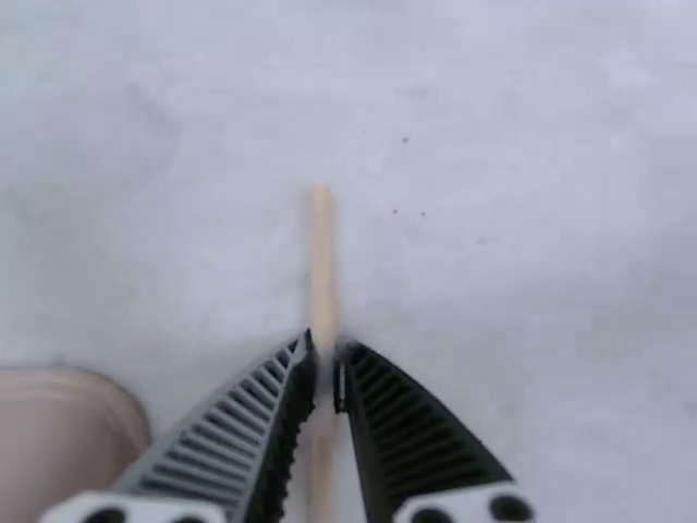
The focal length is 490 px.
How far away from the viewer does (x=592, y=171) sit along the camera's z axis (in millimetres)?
117

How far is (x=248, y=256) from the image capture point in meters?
0.13

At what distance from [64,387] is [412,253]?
10.5 centimetres

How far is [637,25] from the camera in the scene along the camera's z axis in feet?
0.34

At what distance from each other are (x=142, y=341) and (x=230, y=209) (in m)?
0.05

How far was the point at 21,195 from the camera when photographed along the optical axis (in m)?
0.12

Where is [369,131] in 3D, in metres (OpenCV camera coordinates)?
(0.007, -0.028, 0.114)

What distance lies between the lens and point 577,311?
0.447 ft

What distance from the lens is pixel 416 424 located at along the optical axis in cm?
10.1

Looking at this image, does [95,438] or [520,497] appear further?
[95,438]

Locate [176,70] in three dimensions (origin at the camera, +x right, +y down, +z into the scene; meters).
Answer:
(-0.034, -0.039, 0.105)

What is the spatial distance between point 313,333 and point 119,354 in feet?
0.18

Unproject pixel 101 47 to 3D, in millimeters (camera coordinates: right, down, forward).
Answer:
(-48, -43, 103)

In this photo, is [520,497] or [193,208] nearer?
[520,497]

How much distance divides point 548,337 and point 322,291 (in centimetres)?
6.5

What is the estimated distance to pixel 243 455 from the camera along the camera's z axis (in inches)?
3.63

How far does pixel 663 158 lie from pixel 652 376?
0.221 ft

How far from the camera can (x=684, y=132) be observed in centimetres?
11.3

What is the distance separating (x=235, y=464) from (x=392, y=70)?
8.5 cm

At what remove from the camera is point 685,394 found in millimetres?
149

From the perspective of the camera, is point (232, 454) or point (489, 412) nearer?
point (232, 454)
